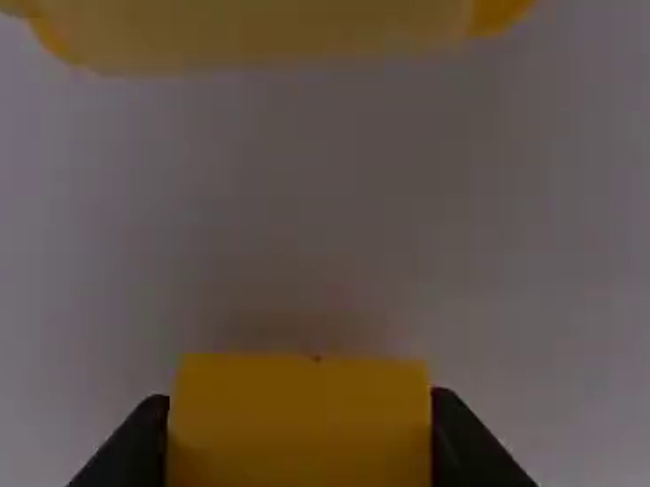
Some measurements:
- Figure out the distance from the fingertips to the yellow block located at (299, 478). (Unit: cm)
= 1.6
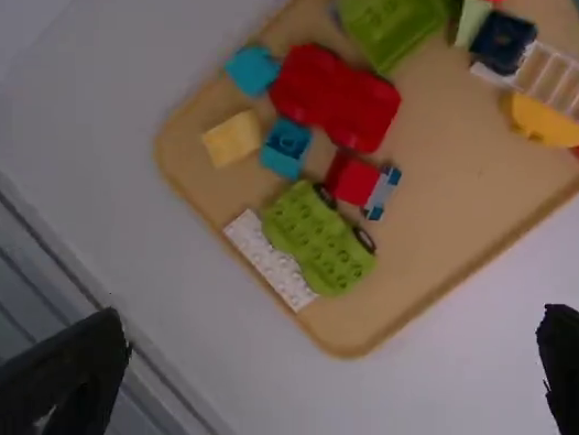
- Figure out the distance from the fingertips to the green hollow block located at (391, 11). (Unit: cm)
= 27.8
